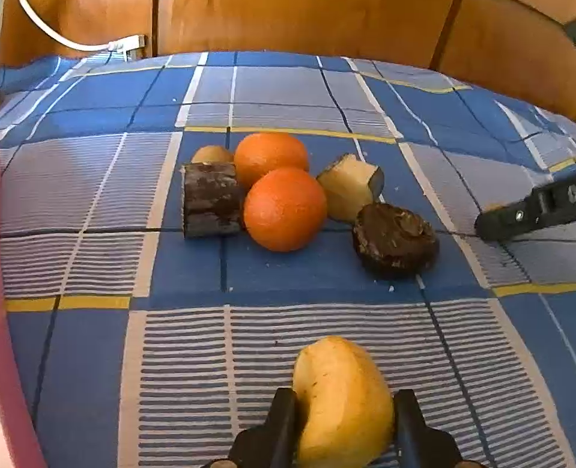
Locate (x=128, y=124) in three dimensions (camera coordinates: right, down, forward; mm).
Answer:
(-127, -91, 265)

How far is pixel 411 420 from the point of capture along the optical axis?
85 millimetres

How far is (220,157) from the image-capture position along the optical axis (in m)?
0.202

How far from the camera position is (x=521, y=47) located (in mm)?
458

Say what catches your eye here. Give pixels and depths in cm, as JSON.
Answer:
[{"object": "blue checked cloth", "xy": [178, 364], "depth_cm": 12.9}, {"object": "dark brown block", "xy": [211, 201], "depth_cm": 16.4}, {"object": "dark shrivelled round fruit", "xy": [394, 241], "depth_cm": 16.8}, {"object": "yellow fruit wedge", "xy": [343, 416], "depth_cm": 8.8}, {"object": "pale cut chunk", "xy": [349, 187], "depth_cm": 19.0}]

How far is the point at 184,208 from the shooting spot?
6.36 inches

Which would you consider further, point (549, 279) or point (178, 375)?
point (549, 279)

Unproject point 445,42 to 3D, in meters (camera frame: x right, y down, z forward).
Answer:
(0.217, -0.297, 0.462)

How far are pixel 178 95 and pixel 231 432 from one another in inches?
11.36

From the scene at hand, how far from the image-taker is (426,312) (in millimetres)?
162

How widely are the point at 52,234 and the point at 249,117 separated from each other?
0.571ft

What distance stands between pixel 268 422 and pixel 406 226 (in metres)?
0.119

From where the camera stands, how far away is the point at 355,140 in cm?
27.9

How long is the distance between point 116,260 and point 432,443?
15.5 cm

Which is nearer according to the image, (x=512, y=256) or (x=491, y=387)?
(x=491, y=387)

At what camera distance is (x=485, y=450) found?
0.357 feet

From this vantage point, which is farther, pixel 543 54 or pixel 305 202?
pixel 543 54

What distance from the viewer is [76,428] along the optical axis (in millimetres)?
103
